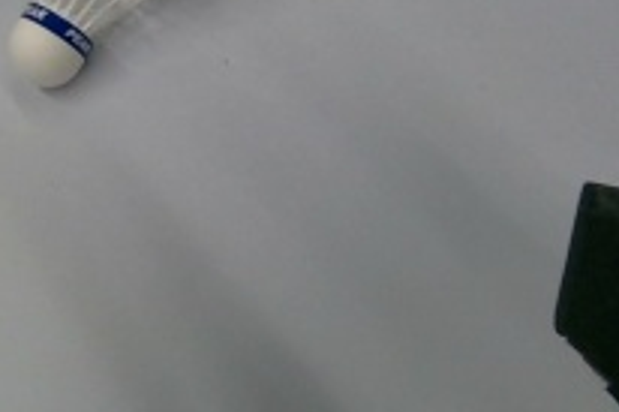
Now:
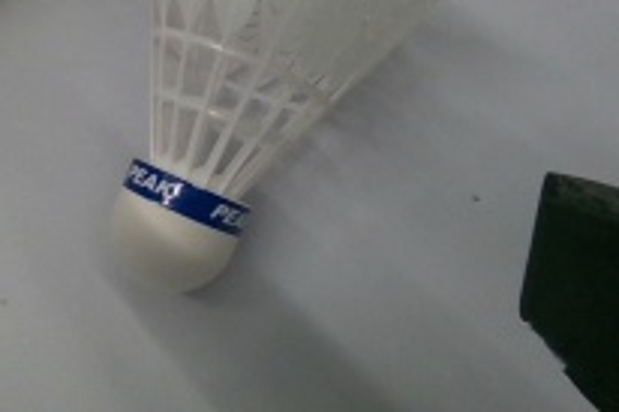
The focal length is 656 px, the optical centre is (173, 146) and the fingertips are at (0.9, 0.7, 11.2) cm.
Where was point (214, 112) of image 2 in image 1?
out of view
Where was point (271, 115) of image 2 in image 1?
out of view
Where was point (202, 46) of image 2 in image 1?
out of view
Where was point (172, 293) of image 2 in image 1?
[39, 88]
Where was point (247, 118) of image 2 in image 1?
out of view
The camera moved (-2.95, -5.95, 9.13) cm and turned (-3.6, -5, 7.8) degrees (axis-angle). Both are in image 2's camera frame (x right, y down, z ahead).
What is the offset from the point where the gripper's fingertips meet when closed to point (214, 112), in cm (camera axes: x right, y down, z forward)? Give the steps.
In image 1: out of view, so can't triangulate
Depth ≈ 12.1 cm
Right of the camera = (x - centre x) × depth / focal length = (214 - 173) × 12.1 / 656 = 0.8 cm
Down from the camera = (y - centre y) × depth / focal length = (112 - 146) × 12.1 / 656 = -0.6 cm
Offset = (right, down, depth) - fingertips = (0.8, -0.6, 12.1) - (0.9, 0.7, 11.2) = (-0.1, -1.3, 0.9) cm
Between the fingers? maybe
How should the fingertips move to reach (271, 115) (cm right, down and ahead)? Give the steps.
In image 1: out of view, so can't triangulate
Depth ≈ 12.2 cm
Right of the camera = (x - centre x) × depth / focal length = (271 - 173) × 12.2 / 656 = 1.8 cm
Down from the camera = (y - centre y) × depth / focal length = (115 - 146) × 12.2 / 656 = -0.6 cm
Offset = (right, down, depth) - fingertips = (1.8, -0.6, 12.2) - (0.9, 0.7, 11.2) = (0.9, -1.3, 1.0) cm
Between the fingers? maybe
